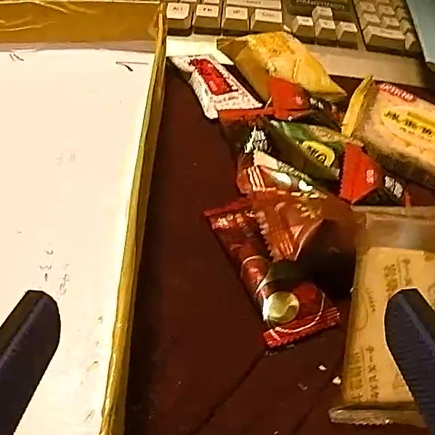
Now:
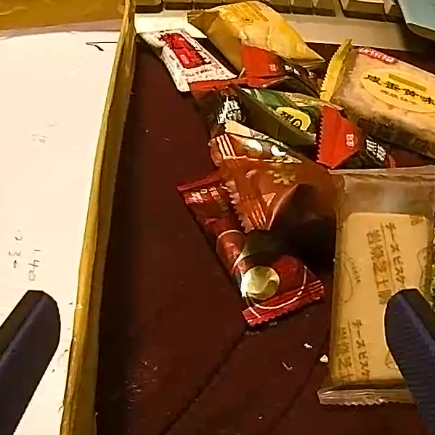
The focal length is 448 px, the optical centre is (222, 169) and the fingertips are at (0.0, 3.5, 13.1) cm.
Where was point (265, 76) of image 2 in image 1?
[291, 109]
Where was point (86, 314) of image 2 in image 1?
[123, 331]
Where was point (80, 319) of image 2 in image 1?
[119, 335]
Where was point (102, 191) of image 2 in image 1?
[137, 212]
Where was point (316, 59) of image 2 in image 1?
[338, 93]
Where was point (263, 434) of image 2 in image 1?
out of view
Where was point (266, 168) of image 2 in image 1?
[293, 201]
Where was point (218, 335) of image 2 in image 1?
[241, 353]
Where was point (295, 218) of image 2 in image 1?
[318, 250]
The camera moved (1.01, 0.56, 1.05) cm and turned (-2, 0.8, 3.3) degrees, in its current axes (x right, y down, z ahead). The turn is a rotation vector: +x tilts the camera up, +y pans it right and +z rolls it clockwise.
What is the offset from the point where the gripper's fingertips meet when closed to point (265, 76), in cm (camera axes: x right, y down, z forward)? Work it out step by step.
In image 1: (291, 109)
Lens distortion: small
Without the rotation = (291, 109) rotated by (2, -0.8, -3.3) degrees = (281, 89)
Parallax in x = 281 − 265 = 16 px
Pixels from centre = 281 − 222 = 59 px
Depth = (focal length × move right − pixels from centre × move ahead) / parallax = (448 × 1.01 − 59 × 1.05) / 16 = (452.48 − 61.95) / 16 = 390.53 / 16 = 24.4 cm
Right of the camera = (x − centre x) × depth / focal length = (265 − 222) × 24.4 / 448 = 2.3 cm
Down from the camera = (y − centre y) × depth / focal length = (76 − 169) × 24.4 / 448 = -5.1 cm
From the fingertips = (right, down, depth) − fingertips = (2.3, -5.1, 24.4) − (0.0, 3.5, 13.1) = (2.3, -8.6, 11.3) cm
Between the fingers? no
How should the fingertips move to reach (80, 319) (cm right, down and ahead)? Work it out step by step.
In image 1: (119, 335)
Lens distortion: too large to triangulate
Depth ≈ 12.0 cm
Right of the camera ≈ -4.1 cm
Down from the camera ≈ 4.3 cm
From the fingertips = (right, down, depth) − fingertips = (-4.1, 4.3, 12.0) − (0.0, 3.5, 13.1) = (-4.1, 0.8, -1.1) cm
Between the fingers? maybe
